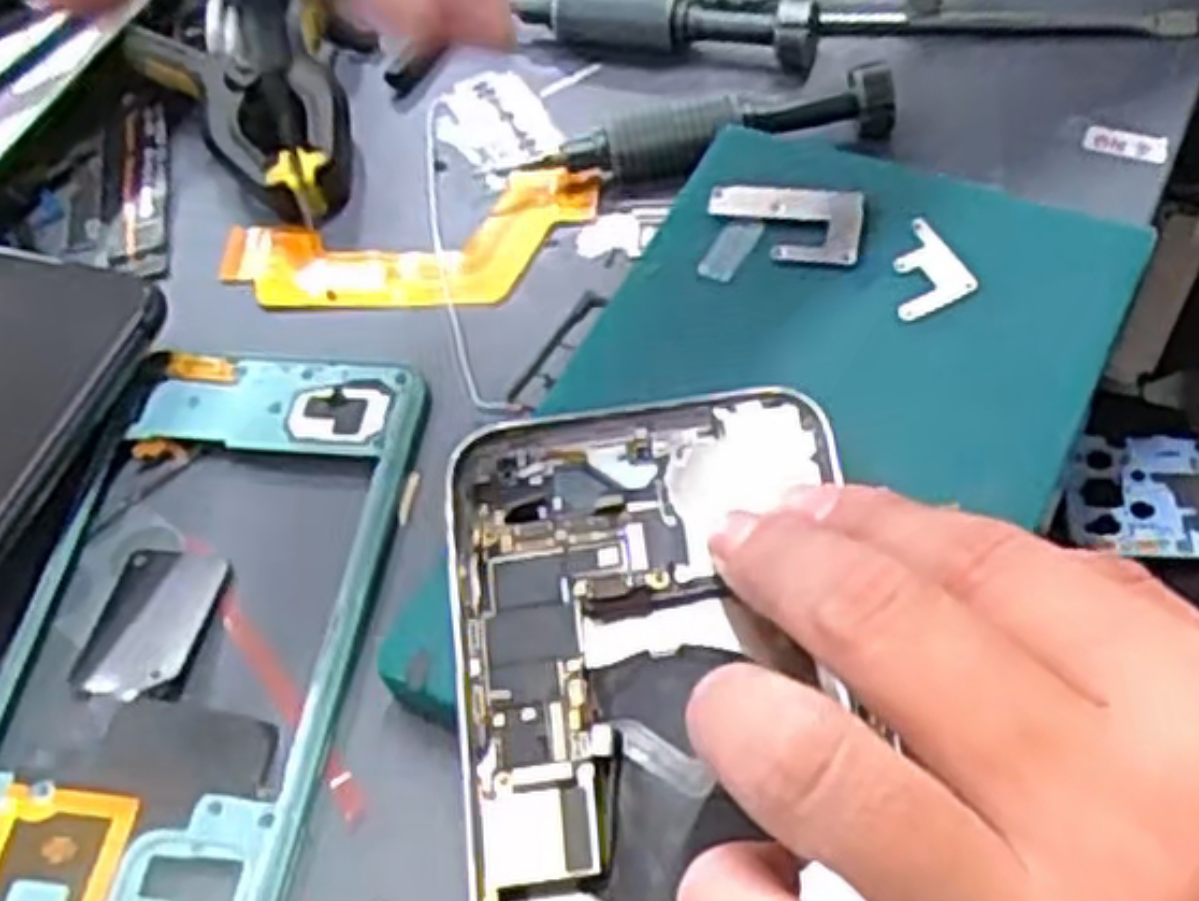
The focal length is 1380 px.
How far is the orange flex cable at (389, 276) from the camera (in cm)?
35.0
